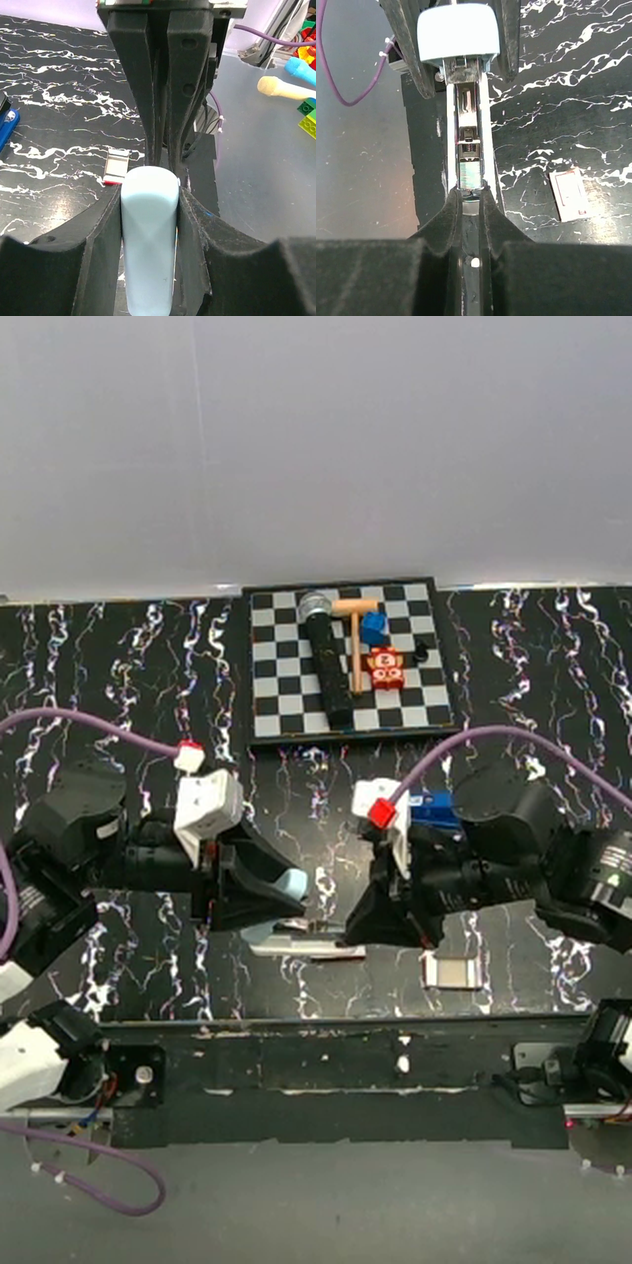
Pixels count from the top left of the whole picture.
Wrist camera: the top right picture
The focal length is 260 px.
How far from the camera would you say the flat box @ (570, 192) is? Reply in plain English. Looking through the camera, the flat box @ (570, 192) is about 34.0 cm away.
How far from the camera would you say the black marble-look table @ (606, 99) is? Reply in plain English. Looking through the camera, the black marble-look table @ (606, 99) is about 36.4 cm away.
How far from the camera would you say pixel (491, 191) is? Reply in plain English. Looking through the camera, pixel (491, 191) is about 13.6 cm away.
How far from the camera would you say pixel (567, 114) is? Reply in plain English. Looking through the camera, pixel (567, 114) is about 37.4 cm away.
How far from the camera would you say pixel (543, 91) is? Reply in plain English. Looking through the camera, pixel (543, 91) is about 39.1 cm away.
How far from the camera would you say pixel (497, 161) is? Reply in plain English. Looking through the camera, pixel (497, 161) is about 38.8 cm away.
